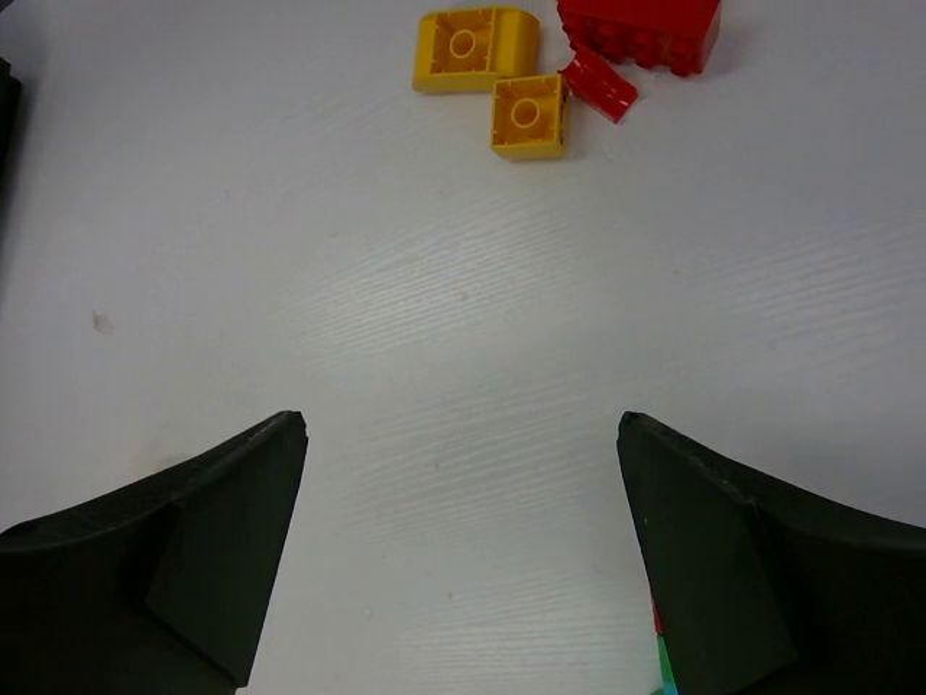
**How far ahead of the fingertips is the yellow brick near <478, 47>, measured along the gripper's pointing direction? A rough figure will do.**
8 in.

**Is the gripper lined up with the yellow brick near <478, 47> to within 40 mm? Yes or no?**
Yes.

